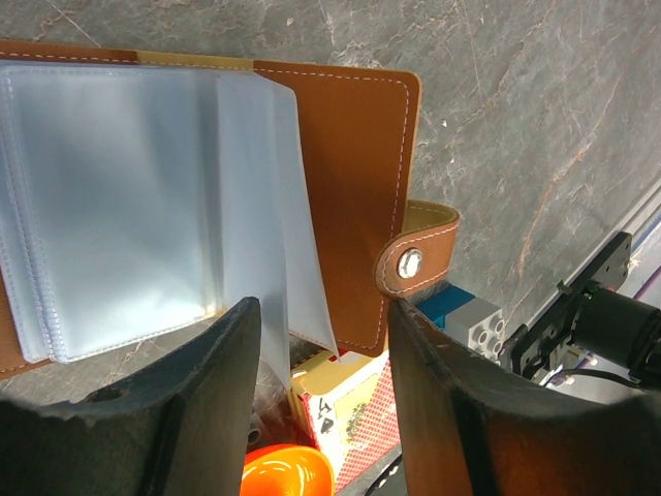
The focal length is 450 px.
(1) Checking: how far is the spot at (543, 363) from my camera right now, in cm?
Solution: 41.6 cm
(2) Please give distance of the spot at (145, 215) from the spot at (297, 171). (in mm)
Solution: 51 mm
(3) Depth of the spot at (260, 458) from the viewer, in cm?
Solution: 20.4 cm
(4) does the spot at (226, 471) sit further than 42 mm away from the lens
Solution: yes
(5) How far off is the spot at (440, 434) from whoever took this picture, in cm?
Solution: 7.8 cm
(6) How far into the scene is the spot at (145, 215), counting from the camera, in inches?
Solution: 5.5 in
